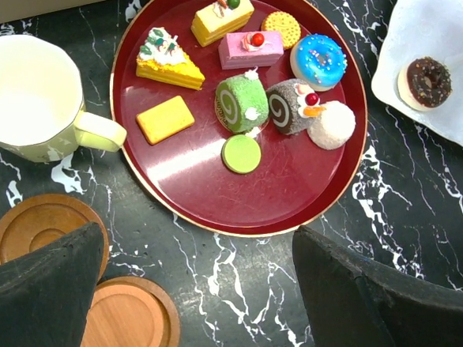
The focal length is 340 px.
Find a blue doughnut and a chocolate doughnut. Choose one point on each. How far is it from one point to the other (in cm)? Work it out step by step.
Blue doughnut: at (318, 58), depth ≈ 40.3 cm
Chocolate doughnut: at (425, 81), depth ≈ 43.4 cm
Difference across the image ≈ 15.1 cm
Depth difference = 43.4 - 40.3 = 3.1 cm
Straight-line distance = √(difference across the image² + depth difference²) = √(15.1² + 3.1²) = 15.4 cm
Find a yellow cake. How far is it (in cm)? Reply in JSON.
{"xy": [164, 66], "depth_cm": 35.0}
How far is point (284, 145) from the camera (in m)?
0.407
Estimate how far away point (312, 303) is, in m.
0.122
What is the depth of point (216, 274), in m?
0.376
